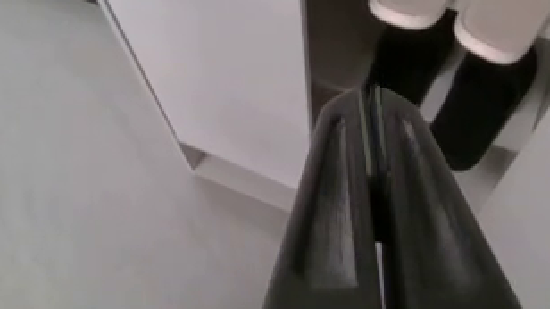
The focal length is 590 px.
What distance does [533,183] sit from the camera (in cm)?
65.5

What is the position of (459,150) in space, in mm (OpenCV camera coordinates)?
(246, -5, 761)

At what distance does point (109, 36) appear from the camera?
4.572ft

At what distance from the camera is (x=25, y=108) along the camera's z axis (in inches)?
53.01

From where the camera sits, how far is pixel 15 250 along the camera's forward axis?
1225mm

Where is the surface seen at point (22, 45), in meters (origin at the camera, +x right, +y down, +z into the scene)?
(-0.585, -0.255, 1.412)

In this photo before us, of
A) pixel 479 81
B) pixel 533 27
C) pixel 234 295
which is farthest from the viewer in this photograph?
pixel 234 295

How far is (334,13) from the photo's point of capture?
0.878 metres

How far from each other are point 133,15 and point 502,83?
19.41 inches

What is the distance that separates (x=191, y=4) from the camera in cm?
65.5

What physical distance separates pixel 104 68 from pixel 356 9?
2.302 ft

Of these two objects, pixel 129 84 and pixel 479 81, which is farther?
pixel 129 84

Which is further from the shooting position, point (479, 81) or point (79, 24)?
point (79, 24)

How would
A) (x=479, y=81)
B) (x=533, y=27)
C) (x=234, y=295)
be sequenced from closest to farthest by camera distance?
(x=533, y=27) → (x=479, y=81) → (x=234, y=295)

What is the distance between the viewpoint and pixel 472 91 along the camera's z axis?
790mm

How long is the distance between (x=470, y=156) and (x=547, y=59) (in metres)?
0.208

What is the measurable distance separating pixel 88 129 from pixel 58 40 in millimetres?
254

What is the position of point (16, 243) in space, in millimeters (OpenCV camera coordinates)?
(-516, 179, 1231)

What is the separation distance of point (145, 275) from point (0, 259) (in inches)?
11.74

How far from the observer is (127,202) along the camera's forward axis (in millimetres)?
1235

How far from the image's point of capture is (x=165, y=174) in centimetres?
124.7

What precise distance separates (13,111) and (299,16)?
0.971 m
